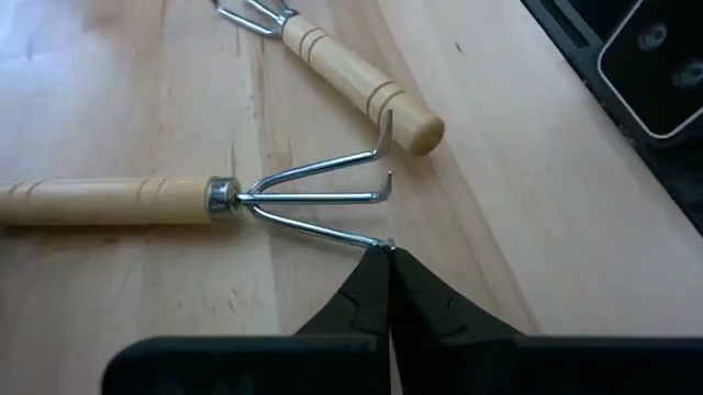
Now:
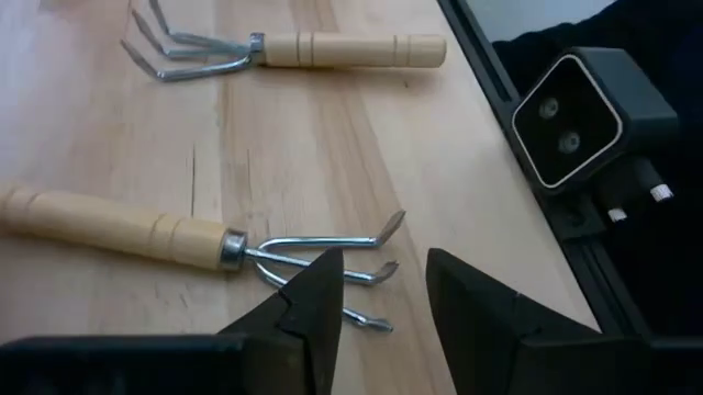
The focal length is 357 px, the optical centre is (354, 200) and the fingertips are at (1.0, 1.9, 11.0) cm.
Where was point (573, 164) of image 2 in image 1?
[696, 102]
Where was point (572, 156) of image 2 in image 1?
[694, 91]
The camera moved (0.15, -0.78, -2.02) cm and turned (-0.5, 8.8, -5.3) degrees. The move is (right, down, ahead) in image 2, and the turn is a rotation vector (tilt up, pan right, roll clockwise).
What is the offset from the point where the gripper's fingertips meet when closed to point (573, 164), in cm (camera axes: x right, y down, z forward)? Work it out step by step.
In image 1: (696, 102)
Lens distortion: small
Without the rotation = (696, 102) rotated by (0.5, -8.8, 5.3) degrees = (611, 137)
Parallax in x = 611 − 573 = 38 px
Pixels from centre = 611 − 354 = 257 px
Depth = (focal length × move right − pixels from centre × move ahead) ÷ parallax = (357 × 0.15 − 257 × (-2.02)) ÷ 38 = (53.55 − (-519.14)) ÷ 38 = 572.69 ÷ 38 = 15.1 cm
Right of the camera ≈ 9.4 cm
Down from the camera ≈ -1.6 cm
Offset = (right, down, depth) − fingertips = (9.4, -1.6, 15.1) − (1.0, 1.9, 11.0) = (8.4, -3.5, 4.1) cm
Would the fingertips close on that exact spot? no
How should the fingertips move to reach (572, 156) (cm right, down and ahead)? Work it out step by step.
In image 1: (694, 91)
Lens distortion: small
Without the rotation = (694, 91) rotated by (0.5, -8.8, 5.3) degrees = (610, 127)
Parallax in x = 610 − 572 = 38 px
Pixels from centre = 610 − 354 = 256 px
Depth = (focal length × move right − pixels from centre × move ahead) ÷ parallax = (357 × 0.15 − 256 × (-2.02)) ÷ 38 = (53.55 − (-517.12)) ÷ 38 = 570.67 ÷ 38 = 15.0 cm
Right of the camera = (x − centre x) × depth ÷ focal length = (572 − 354) × 15.0 ÷ 357 = 9.2 cm
Down from the camera = (y − centre y) × depth ÷ focal length = (156 − 200) × 15.0 ÷ 357 = -1.8 cm
Offset = (right, down, depth) − fingertips = (9.2, -1.8, 15.0) − (1.0, 1.9, 11.0) = (8.2, -3.7, 4.0) cm
Would the fingertips close on that exact spot? no
